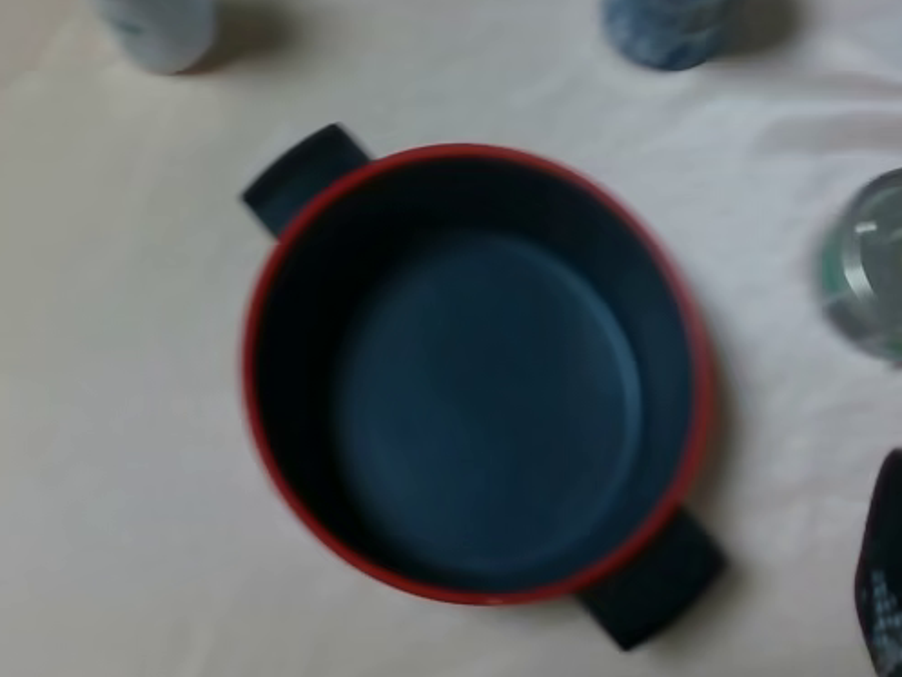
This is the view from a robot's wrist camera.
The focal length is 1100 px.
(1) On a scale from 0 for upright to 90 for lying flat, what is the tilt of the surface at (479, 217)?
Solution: Approximately 7 deg.
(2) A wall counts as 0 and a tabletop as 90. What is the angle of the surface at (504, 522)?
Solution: Approximately 84 deg.
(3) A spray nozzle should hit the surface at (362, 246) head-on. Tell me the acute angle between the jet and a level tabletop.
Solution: Approximately 12 deg.
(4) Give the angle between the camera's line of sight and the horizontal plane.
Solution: Approximately 78 deg.
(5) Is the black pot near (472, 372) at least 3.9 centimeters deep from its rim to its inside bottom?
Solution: Yes.
